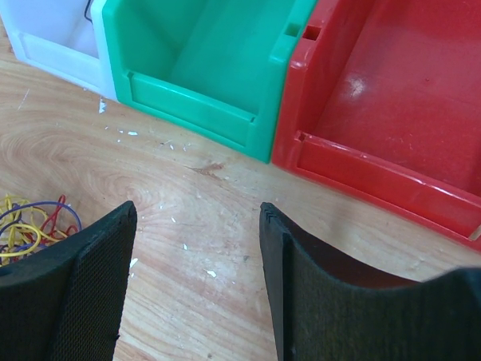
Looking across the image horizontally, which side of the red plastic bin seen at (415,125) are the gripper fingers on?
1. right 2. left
2

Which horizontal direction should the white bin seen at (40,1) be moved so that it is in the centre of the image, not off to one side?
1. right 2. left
1

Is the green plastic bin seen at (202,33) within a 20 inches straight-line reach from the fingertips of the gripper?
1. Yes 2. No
1

